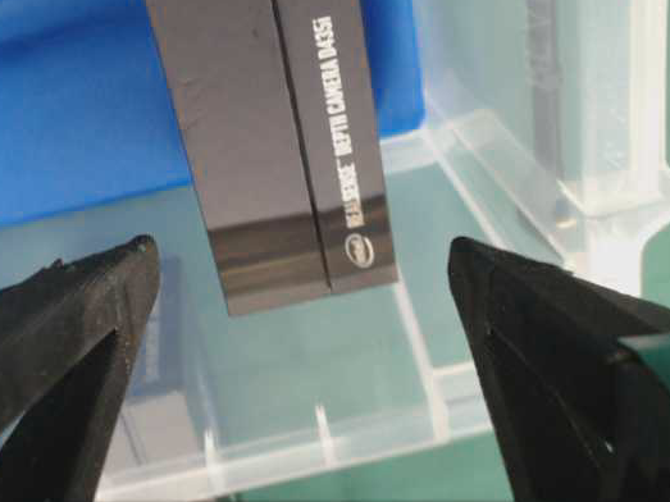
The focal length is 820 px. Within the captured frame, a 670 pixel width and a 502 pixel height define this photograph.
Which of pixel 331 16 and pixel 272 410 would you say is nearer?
pixel 331 16

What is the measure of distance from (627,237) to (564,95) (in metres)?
0.04

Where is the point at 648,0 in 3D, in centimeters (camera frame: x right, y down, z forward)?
(6.4, -5.1, 16.7)

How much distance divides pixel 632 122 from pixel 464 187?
103 mm

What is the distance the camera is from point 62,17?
278 mm

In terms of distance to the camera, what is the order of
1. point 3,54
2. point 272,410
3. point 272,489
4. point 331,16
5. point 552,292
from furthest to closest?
point 272,489 > point 3,54 > point 272,410 > point 331,16 > point 552,292

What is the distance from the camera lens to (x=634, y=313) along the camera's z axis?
0.372 feet

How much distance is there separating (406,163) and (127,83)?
0.358 feet

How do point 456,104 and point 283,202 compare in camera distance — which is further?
point 456,104

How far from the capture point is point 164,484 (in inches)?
8.21

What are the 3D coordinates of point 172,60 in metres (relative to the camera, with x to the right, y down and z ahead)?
(-0.041, -0.048, 0.201)

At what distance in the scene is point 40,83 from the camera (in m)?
0.29

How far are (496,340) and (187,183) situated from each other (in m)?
0.20

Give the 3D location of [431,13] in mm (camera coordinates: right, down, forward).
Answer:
(34, -85, 291)

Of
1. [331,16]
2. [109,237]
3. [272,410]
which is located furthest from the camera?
[109,237]

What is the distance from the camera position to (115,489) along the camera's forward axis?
0.21 metres

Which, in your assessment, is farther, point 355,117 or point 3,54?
point 3,54

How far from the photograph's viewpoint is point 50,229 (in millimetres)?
318

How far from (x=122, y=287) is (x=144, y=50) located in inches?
6.62

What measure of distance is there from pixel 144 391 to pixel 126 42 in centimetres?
12.6

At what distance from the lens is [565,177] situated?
203 millimetres

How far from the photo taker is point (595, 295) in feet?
0.40

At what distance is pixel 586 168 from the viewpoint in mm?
192
